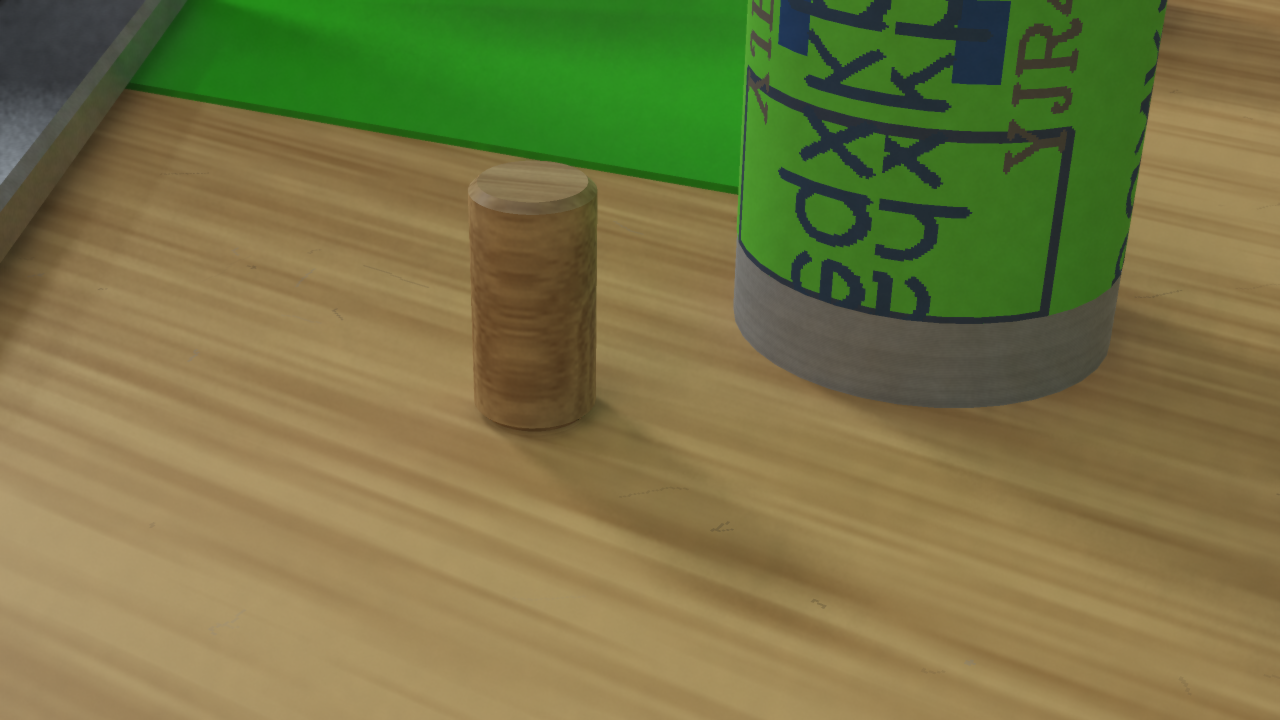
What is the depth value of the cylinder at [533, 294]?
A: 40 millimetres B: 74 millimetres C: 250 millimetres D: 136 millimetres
C
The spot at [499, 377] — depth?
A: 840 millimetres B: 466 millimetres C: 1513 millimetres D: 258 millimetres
D
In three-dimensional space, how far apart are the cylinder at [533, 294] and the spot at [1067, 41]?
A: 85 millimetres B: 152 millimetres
A
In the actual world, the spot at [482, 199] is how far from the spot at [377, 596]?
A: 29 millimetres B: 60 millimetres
B
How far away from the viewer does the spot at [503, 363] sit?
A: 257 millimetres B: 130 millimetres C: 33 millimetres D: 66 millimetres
A
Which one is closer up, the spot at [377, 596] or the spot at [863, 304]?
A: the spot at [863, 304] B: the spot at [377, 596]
B
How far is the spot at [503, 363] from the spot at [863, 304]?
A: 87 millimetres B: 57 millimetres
B
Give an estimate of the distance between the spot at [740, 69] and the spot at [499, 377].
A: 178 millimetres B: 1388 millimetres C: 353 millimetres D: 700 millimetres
A
